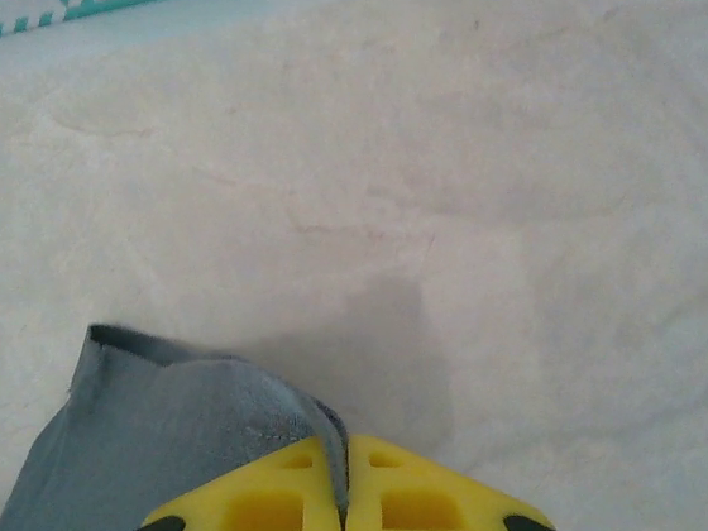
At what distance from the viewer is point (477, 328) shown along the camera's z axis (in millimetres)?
192

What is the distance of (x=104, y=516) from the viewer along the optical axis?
0.193 meters

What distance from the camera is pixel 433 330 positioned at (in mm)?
193

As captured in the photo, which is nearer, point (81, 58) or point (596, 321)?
point (596, 321)

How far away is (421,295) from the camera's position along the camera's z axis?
194 millimetres

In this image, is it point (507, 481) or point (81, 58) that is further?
point (81, 58)

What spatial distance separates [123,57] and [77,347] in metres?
0.124

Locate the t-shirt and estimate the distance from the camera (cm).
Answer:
(151, 439), 19.2 cm

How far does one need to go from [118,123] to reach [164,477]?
146mm

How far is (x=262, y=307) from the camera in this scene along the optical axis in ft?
0.645

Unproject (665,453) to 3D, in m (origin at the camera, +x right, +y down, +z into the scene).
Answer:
(0.115, 0.069, 0.185)

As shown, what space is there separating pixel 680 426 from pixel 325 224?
0.153m

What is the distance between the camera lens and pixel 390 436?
0.624 feet

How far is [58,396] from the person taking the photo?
19.8cm

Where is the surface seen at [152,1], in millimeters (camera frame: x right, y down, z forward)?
(-92, -120, 223)

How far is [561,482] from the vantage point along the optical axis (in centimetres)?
18.6
